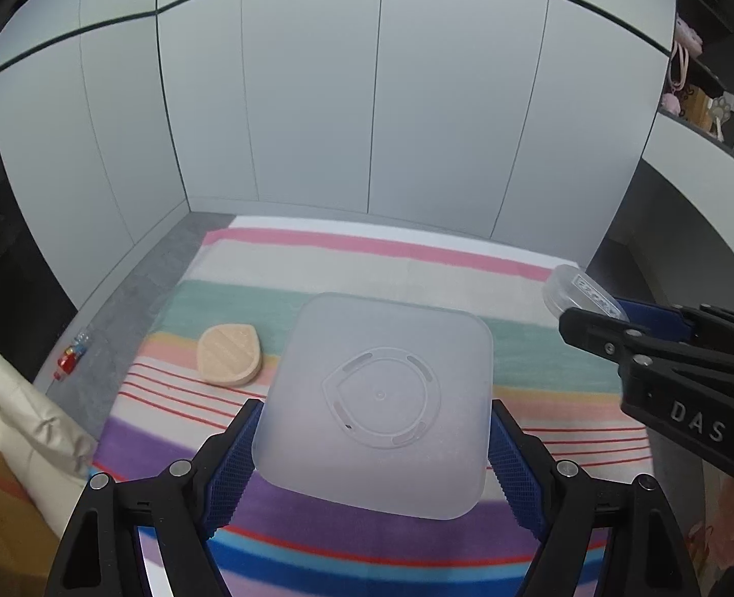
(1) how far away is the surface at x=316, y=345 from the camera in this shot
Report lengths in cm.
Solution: 11.9 cm
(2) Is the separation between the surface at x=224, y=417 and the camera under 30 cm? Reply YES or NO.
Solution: YES
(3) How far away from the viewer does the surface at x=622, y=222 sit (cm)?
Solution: 130.3 cm
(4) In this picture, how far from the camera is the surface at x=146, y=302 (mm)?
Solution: 910 mm
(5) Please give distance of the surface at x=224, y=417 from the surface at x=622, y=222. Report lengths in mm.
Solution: 1970 mm
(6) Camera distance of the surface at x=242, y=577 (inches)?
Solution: 5.7 in
